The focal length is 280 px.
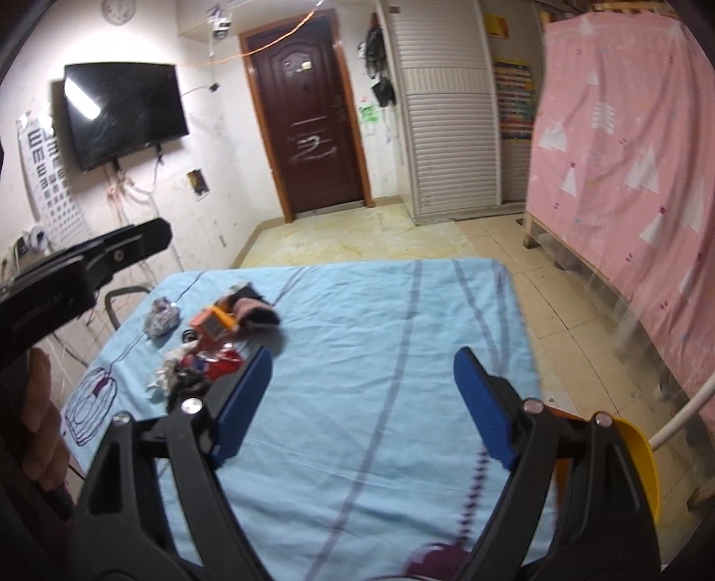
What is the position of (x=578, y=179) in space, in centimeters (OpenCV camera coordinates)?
(106.7, -50.3, 97.6)

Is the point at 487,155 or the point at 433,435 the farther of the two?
the point at 487,155

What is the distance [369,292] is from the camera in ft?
1.006

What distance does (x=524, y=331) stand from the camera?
21.9 centimetres

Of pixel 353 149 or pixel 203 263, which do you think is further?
pixel 353 149

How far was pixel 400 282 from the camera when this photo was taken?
30.9cm

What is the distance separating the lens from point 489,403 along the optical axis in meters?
0.076

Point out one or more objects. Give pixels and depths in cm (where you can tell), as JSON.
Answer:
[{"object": "blue cloth", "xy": [380, 321], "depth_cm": 26.7}, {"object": "pink curtain", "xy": [626, 134]}, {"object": "crumpled grey wad", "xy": [161, 316], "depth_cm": 30.2}, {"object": "orange box", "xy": [213, 326], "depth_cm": 22.9}, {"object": "TV", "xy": [125, 111]}, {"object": "yellow bin", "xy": [638, 455]}]

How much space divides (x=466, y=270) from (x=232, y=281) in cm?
32.8

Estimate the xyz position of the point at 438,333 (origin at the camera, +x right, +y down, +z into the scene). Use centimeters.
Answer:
(6.9, 4.7, 24.2)

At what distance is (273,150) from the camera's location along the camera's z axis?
7.591 feet

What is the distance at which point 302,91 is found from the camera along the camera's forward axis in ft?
6.726

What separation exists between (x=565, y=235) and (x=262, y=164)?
250.2 centimetres

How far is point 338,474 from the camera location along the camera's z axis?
152 mm

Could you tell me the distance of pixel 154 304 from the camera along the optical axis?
313mm

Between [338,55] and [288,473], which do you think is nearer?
[288,473]

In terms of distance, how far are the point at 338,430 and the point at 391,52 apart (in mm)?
2039

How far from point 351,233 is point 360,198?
0.629 meters
